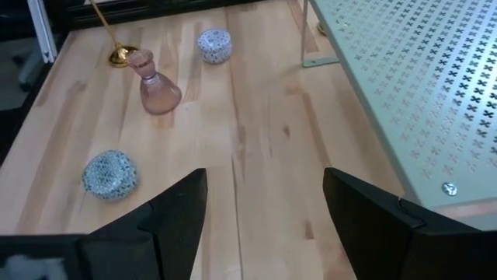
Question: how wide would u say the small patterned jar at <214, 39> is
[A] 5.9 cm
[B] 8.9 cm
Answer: A

